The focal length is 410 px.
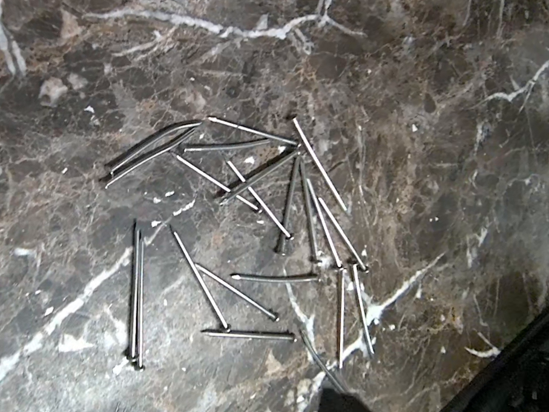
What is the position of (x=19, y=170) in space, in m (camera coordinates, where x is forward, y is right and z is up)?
(0.184, -0.130, 0.017)

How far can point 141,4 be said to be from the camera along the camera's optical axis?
0.23m

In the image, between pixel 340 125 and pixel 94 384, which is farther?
pixel 340 125

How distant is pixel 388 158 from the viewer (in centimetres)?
37.9

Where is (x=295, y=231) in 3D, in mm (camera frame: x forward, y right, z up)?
(313, 12, -16)

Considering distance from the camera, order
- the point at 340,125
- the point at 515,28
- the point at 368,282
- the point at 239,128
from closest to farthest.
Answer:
the point at 239,128 < the point at 340,125 < the point at 368,282 < the point at 515,28

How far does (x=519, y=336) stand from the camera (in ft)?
1.69

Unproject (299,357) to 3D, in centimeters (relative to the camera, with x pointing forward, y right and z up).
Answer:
(31.8, 1.4, -10.1)

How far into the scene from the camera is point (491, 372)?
0.48m

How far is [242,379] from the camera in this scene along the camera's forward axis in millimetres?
284

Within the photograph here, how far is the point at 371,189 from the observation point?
365 millimetres

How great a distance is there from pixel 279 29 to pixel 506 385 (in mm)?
381

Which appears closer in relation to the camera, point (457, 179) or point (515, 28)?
point (457, 179)

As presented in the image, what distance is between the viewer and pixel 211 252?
265 millimetres

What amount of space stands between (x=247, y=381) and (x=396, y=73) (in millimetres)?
262

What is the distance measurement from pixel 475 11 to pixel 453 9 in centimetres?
3.6

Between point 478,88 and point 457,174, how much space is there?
8.5 centimetres

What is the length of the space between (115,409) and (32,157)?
0.14m

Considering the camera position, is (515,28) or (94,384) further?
(515,28)

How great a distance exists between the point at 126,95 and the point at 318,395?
0.806 ft

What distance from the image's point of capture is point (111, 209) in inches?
8.62

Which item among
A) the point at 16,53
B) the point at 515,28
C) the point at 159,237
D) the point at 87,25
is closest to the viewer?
the point at 16,53

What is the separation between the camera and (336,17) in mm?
336
